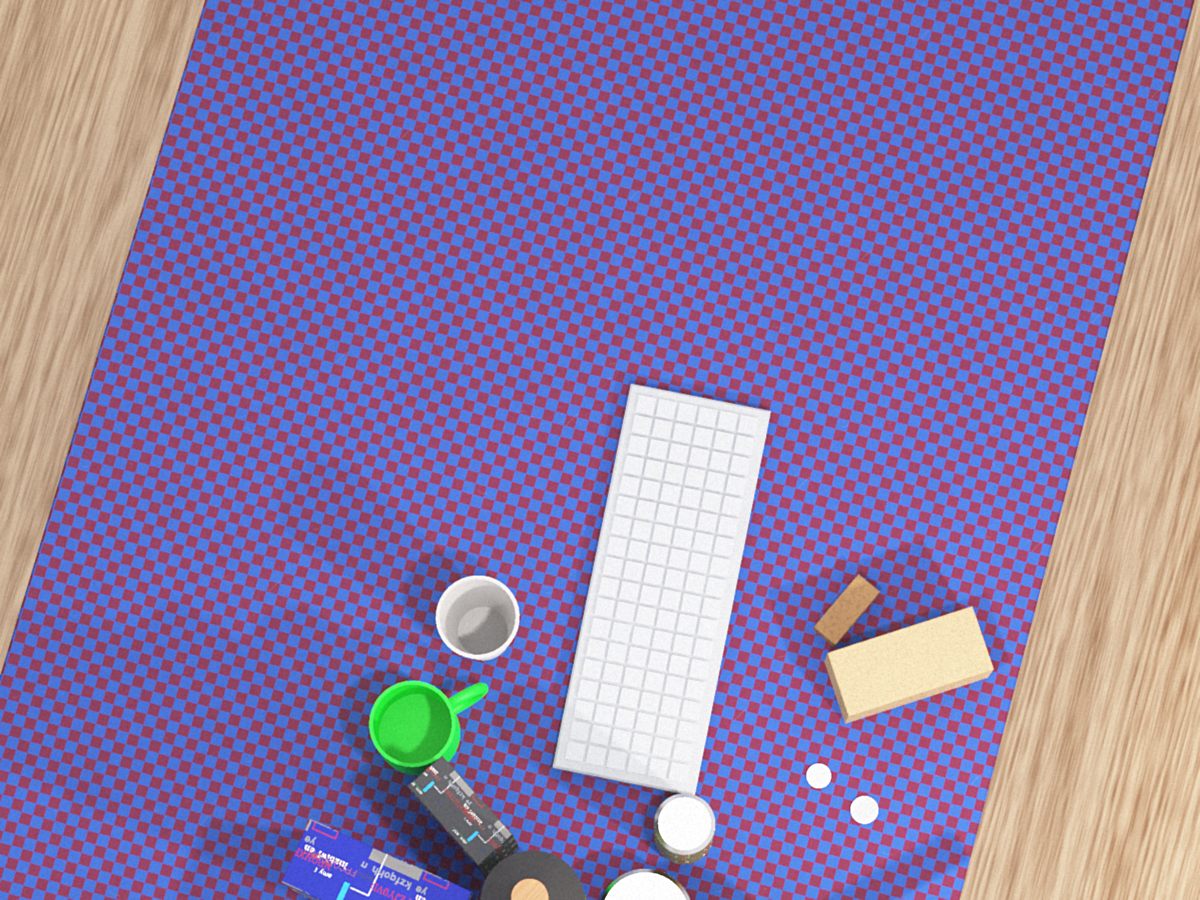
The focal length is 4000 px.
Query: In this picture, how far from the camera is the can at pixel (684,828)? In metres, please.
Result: 3.47 m
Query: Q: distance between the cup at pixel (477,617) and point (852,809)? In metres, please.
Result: 0.38 m
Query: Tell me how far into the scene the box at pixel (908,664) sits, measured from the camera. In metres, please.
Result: 3.55 m
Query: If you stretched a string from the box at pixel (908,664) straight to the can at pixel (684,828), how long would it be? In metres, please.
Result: 0.26 m
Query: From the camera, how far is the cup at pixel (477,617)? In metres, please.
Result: 3.63 m
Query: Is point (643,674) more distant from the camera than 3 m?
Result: Yes
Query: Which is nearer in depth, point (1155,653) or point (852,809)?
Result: Point (852,809)
